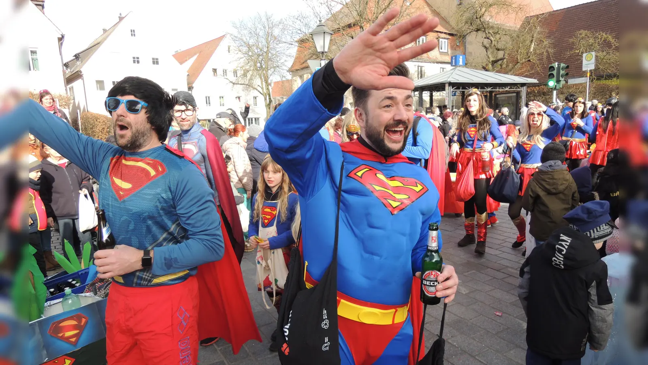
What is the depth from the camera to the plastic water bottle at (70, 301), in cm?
274.2
